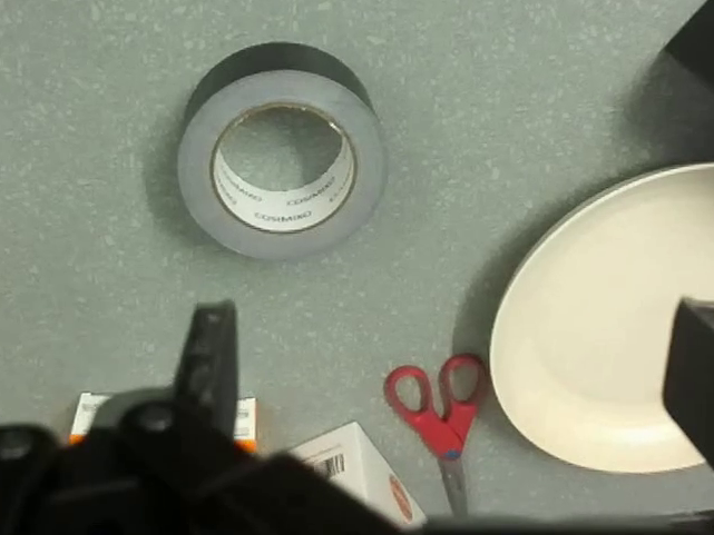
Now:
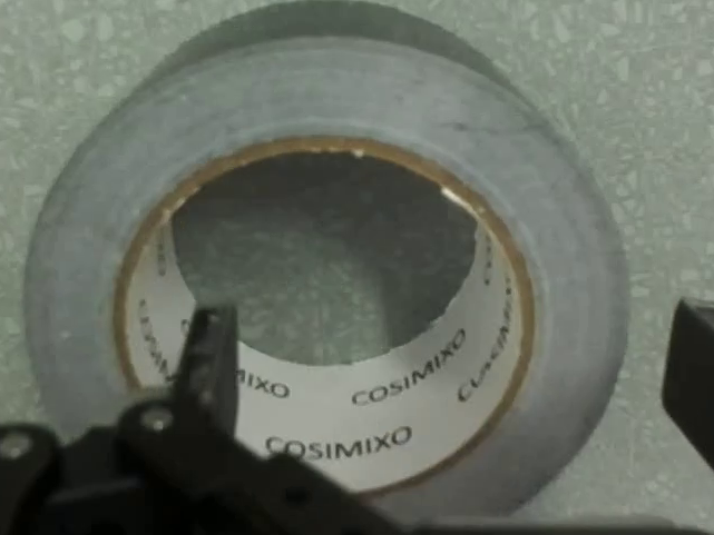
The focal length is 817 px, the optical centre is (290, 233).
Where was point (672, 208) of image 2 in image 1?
[420, 135]
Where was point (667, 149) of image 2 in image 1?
[418, 112]
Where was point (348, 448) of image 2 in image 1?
[286, 218]
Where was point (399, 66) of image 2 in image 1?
[318, 85]
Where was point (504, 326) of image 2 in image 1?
[346, 177]
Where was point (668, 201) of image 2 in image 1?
[418, 133]
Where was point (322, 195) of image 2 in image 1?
[281, 118]
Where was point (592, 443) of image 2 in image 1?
[384, 234]
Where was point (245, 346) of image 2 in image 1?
[241, 181]
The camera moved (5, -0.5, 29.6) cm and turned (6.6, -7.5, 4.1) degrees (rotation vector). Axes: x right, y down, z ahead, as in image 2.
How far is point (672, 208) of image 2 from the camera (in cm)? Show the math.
In image 1: (420, 135)
Lens distortion: small
With the camera's turn undone = (420, 135) rotated by (-6.6, 7.5, -4.1) degrees = (527, 215)
Shift in x = 527 - 672 = -145 px
Pixels from centre = 527 - 290 = 237 px
Depth = (focal length * move right - pixels from centre * move ahead) / shift = (817 * 5 - 237 * 29.6) / (-145) = (4085 - 7015.2) / (-145) = -2930.2 / (-145) = 20.2 cm
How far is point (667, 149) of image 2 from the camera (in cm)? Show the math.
In image 1: (418, 112)
Lens distortion: small
With the camera's turn undone = (418, 112) rotated by (-6.6, 7.5, -4.1) degrees = (523, 192)
Shift in x = 523 - 667 = -144 px
Pixels from centre = 523 - 290 = 233 px
Depth = (focal length * move right - pixels from centre * move ahead) / shift = (817 * 5 - 233 * 29.6) / (-144) = (4085 - 6896.8) / (-144) = -2811.8 / (-144) = 19.5 cm
